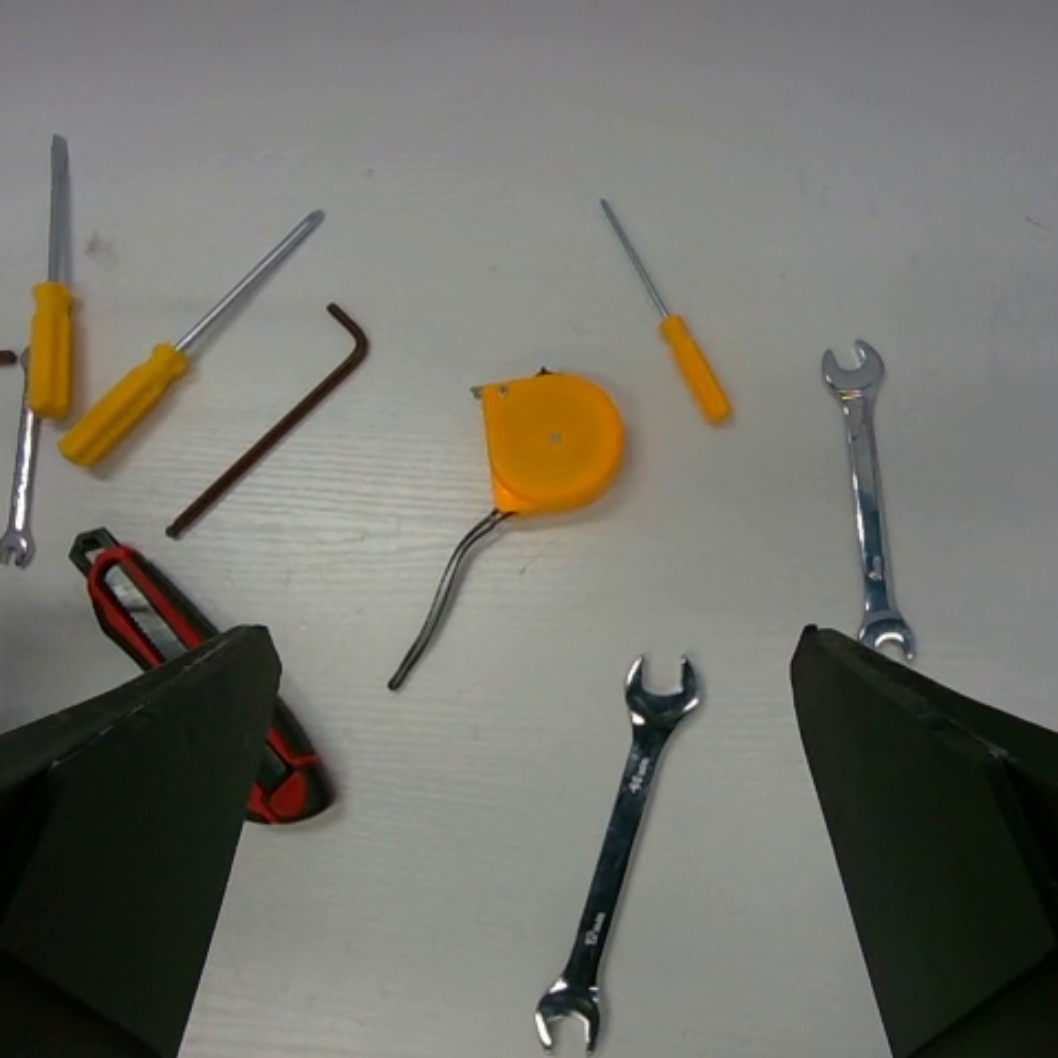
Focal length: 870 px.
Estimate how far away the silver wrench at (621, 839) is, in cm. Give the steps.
Actual size: about 11.9 cm
Opposite edges: (575, 1014), (661, 695)
Size in the image = sqrt((661 - 575)^2 + (1014 - 695)^2) = 330 px
Depth = focal length * actual size / size in the image = 870 * 11.9 / 330 = 31.4 cm
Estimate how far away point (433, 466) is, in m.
0.375
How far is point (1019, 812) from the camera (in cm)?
7.8
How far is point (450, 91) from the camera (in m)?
0.424
